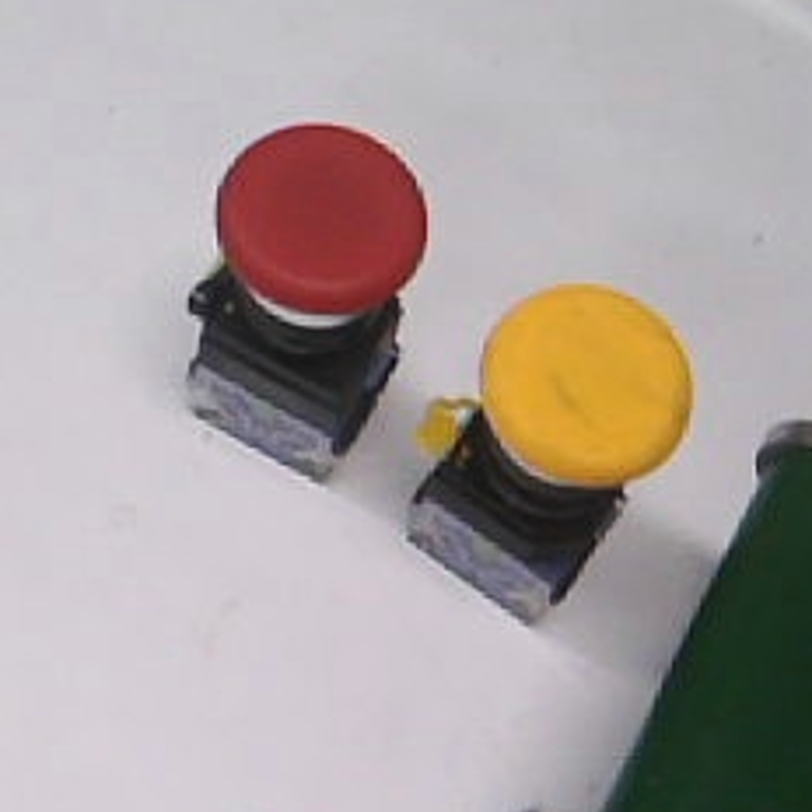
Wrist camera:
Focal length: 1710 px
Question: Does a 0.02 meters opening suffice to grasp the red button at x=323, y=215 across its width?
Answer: no

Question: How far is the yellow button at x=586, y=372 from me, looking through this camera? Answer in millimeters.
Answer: 302 millimeters.

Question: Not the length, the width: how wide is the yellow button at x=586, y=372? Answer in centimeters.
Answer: roughly 3.7 centimeters

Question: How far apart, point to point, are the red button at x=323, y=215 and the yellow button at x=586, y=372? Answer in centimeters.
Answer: It comes to 5.5 centimeters.

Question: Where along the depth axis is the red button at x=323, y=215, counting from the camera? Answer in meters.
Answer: Its depth is about 0.307 meters.

